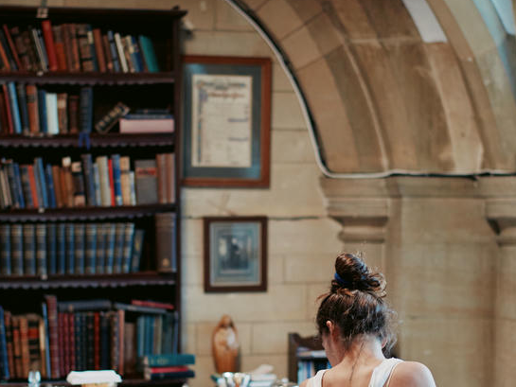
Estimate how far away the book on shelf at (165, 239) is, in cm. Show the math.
Edges: (165, 212), (166, 272)
True size ~ 32.1 cm
Apparent size = sqrt((166 - 165)**2 + (272 - 212)**2) = 60 px
Focal length ~ 1310 px
Depth = focal length * true size / apparent size = 1310 * 32.1 / 60 = 700.9 cm
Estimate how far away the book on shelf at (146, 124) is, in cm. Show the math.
Edges: (117, 123), (175, 123)
True size ~ 30.4 cm
Apparent size = 175 - 117 = 58 px
Depth = focal length * true size / apparent size = 1310 * 30.4 / 58 = 686.6 cm
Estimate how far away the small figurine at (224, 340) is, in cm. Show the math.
Edges: (224, 315), (232, 372)
True size ~ 31.2 cm
Apparent size = sqrt((232 - 224)**2 + (372 - 315)**2) = 58 px
Depth = focal length * true size / apparent size = 1310 * 31.2 / 58 = 704.7 cm
